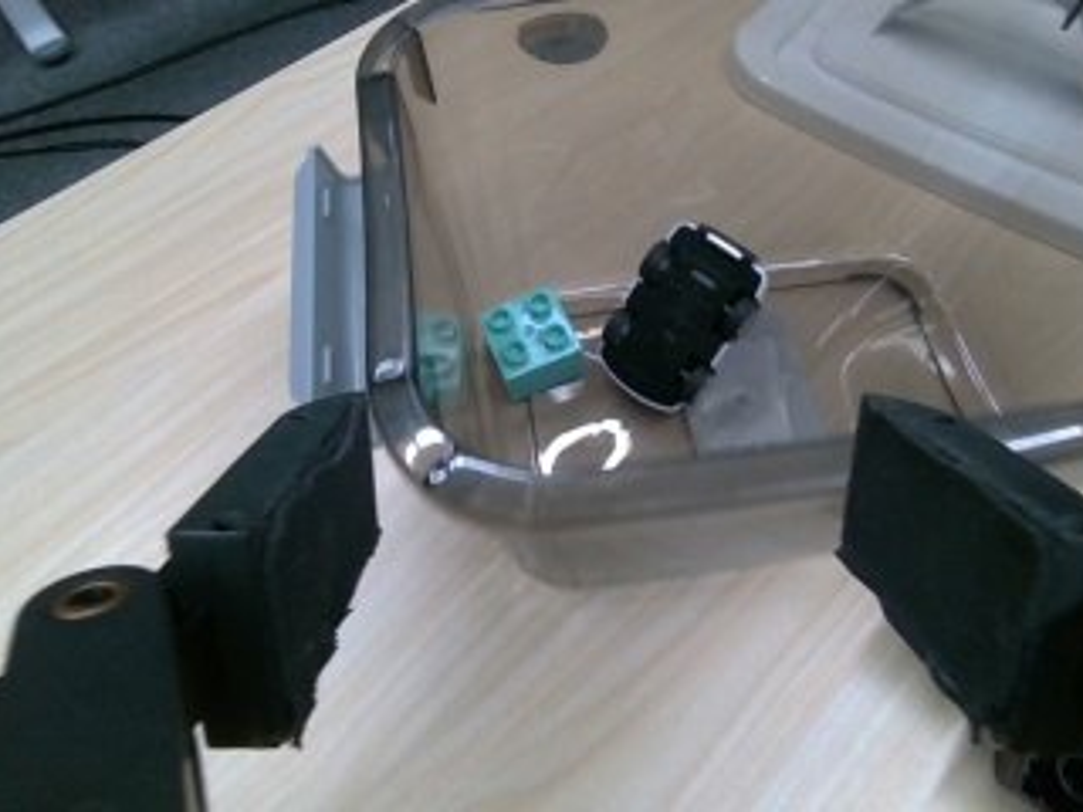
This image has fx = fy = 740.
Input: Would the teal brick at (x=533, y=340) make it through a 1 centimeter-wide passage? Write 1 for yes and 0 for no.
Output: 0
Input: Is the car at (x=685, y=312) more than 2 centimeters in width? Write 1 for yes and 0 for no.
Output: 1
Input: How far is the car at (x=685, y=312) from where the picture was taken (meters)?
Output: about 0.27 meters
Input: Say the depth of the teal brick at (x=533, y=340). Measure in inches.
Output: about 11 inches
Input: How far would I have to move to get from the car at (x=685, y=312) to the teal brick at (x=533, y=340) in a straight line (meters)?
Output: about 0.06 meters
